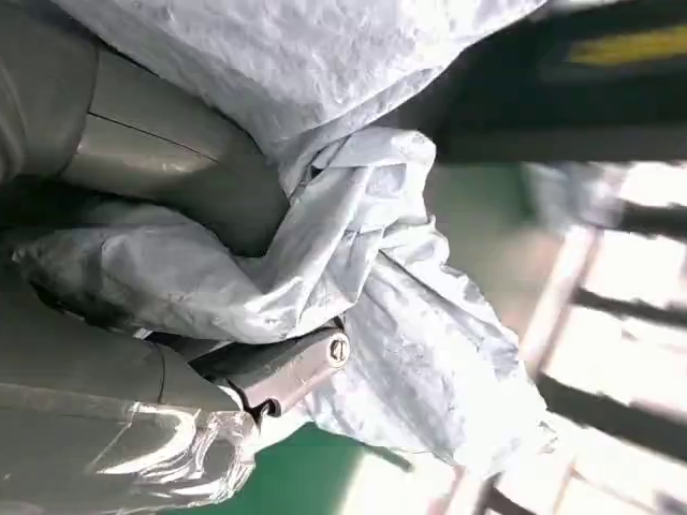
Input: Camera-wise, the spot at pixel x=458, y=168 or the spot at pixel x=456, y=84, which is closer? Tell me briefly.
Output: That's the spot at pixel x=456, y=84.
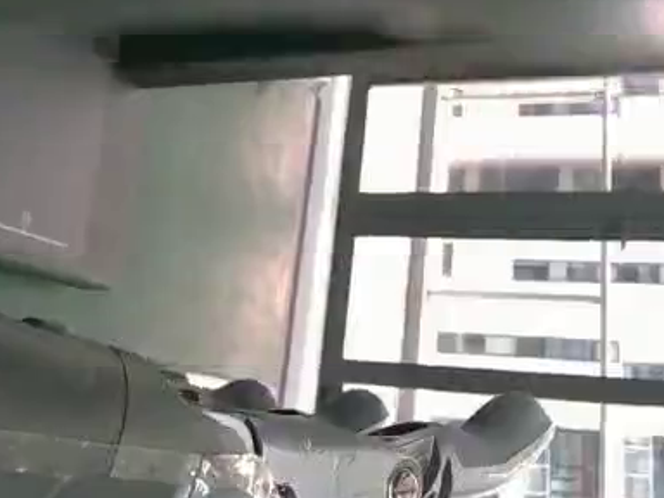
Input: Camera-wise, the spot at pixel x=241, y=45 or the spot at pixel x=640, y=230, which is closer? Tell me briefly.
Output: That's the spot at pixel x=241, y=45.
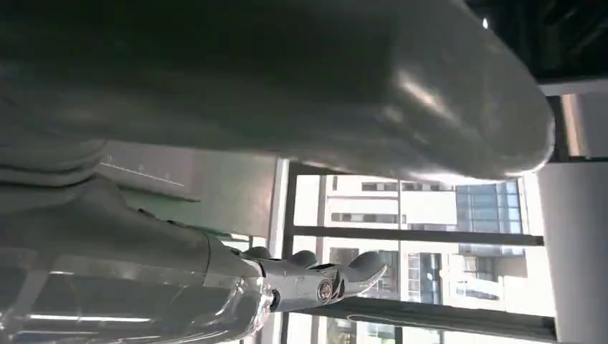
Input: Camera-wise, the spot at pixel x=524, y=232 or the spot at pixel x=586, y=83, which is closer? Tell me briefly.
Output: That's the spot at pixel x=586, y=83.
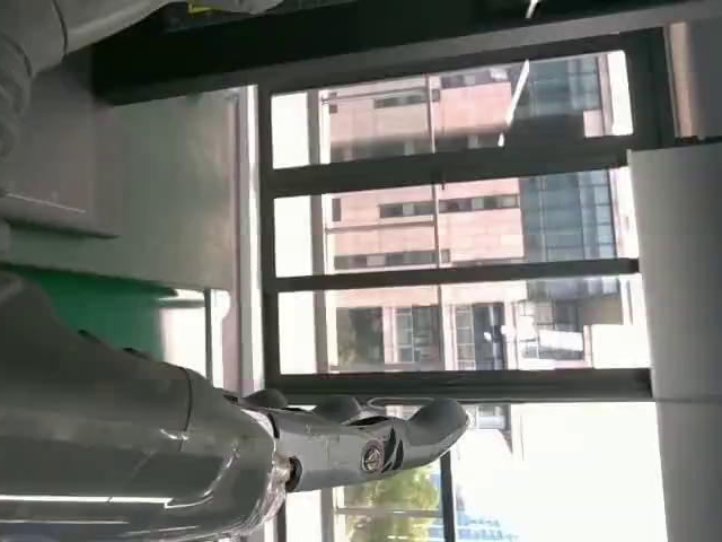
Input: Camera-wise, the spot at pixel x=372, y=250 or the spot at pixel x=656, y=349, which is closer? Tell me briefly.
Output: That's the spot at pixel x=656, y=349.
